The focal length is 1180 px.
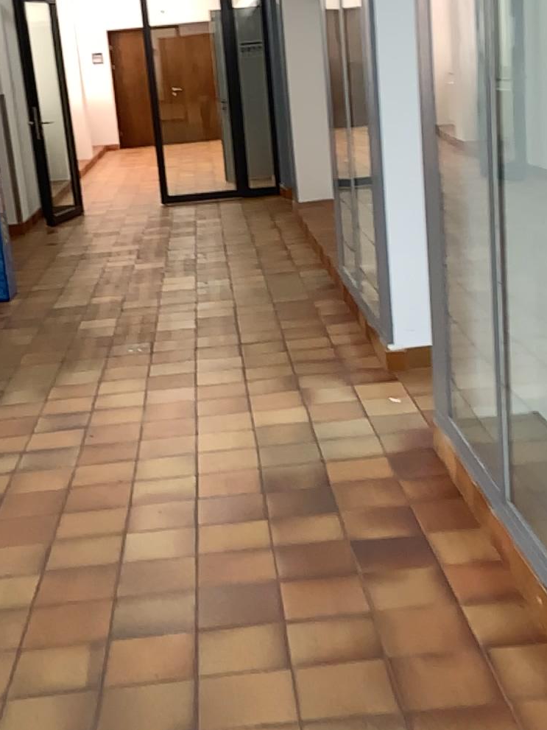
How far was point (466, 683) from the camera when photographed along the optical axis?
2.95m

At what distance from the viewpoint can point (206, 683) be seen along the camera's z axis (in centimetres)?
304

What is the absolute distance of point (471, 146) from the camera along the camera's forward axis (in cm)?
411

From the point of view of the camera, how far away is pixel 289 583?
3.57 m

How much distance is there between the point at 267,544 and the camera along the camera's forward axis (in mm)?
3850

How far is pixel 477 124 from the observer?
4079mm

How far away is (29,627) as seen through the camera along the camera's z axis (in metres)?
3.41

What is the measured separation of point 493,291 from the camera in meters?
4.42
